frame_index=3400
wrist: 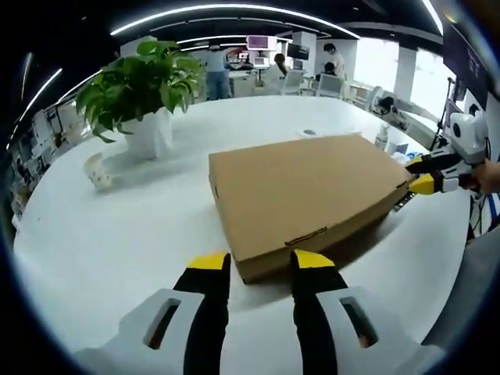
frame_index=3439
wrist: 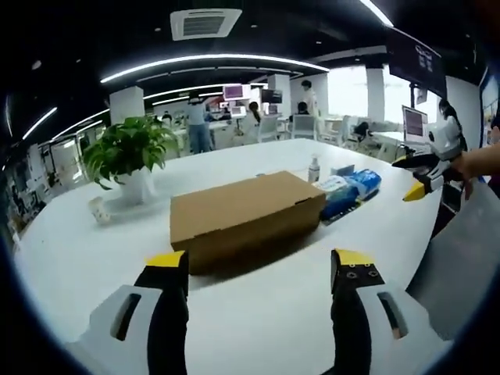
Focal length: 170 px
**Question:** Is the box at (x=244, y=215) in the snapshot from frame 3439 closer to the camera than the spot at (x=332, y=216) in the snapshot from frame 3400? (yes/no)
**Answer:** No.

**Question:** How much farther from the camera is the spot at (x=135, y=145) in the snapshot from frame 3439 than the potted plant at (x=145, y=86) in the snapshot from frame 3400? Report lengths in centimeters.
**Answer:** 15.4cm.

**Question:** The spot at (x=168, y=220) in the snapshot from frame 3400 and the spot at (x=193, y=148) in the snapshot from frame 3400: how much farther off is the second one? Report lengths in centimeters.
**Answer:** About 18.0cm.

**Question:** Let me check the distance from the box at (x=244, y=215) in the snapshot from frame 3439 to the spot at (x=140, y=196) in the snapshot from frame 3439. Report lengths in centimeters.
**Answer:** About 44.6cm.

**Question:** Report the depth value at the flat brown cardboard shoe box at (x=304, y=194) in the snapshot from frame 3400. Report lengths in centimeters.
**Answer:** About 16.3cm.

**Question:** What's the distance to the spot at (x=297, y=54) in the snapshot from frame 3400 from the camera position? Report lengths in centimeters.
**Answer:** About 284.3cm.

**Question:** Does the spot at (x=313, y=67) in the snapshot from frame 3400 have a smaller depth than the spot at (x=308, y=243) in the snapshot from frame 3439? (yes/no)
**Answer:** No.

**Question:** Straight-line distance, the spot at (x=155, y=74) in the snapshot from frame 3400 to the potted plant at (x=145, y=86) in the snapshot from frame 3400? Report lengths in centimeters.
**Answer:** About 3.8cm.

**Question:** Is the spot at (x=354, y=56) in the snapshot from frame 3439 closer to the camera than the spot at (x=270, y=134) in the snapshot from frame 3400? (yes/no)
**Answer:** No.

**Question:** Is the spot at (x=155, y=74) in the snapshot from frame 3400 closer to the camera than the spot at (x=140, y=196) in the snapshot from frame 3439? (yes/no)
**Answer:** Yes.

